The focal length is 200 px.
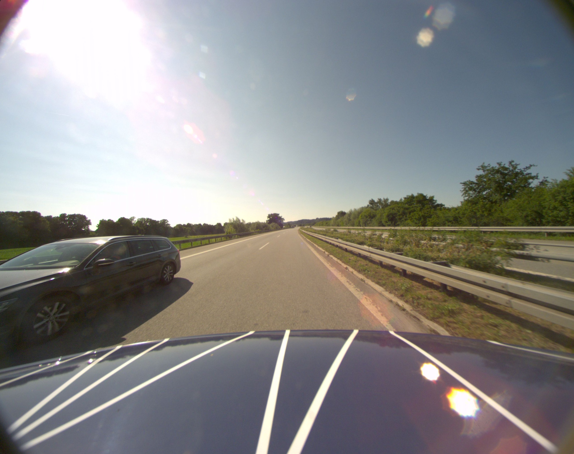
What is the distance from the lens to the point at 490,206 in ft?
69.0

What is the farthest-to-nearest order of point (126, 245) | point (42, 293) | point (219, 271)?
point (219, 271) → point (126, 245) → point (42, 293)

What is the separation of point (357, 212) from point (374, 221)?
2031cm

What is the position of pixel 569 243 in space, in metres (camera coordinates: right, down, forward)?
(15.27, 0.76, 10.95)

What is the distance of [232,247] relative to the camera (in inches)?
667

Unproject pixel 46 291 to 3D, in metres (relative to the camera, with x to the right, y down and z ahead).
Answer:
(-3.62, 0.92, 3.02)

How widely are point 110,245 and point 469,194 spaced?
44.3 meters

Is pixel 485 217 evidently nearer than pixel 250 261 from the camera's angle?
No

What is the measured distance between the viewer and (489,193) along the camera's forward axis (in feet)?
99.2

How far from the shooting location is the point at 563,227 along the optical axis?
46.0 ft

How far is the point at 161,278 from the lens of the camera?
5379mm

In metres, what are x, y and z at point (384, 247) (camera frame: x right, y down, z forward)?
(3.47, 0.66, 7.28)

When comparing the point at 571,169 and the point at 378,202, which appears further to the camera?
the point at 378,202

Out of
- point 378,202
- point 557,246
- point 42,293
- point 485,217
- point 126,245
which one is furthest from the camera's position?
point 378,202

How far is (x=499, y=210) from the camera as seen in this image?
1999 cm

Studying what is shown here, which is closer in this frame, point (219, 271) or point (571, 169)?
point (219, 271)

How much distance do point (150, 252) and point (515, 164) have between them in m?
46.2

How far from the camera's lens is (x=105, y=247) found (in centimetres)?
442

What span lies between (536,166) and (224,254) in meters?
44.0

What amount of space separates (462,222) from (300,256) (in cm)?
2196

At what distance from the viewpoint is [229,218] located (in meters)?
57.7

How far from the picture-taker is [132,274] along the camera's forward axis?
172 inches

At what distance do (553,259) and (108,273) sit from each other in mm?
7909
